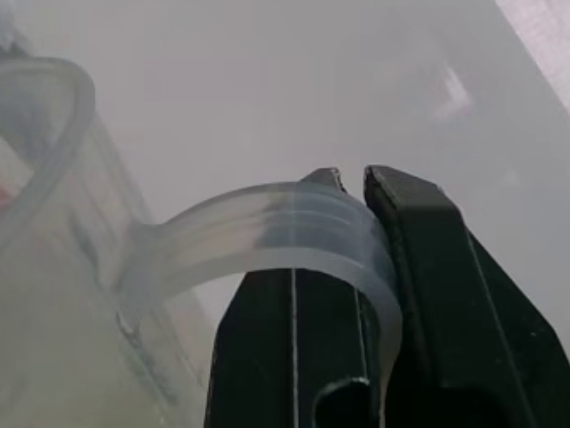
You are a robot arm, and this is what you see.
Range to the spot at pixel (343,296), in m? 0.068 meters
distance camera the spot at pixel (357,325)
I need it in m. 0.065 meters
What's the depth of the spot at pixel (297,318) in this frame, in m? 0.066 meters
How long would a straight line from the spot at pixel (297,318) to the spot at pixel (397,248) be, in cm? 1.6 centimeters
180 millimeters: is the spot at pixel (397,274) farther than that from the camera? nope
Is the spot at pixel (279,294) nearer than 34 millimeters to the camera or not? nope
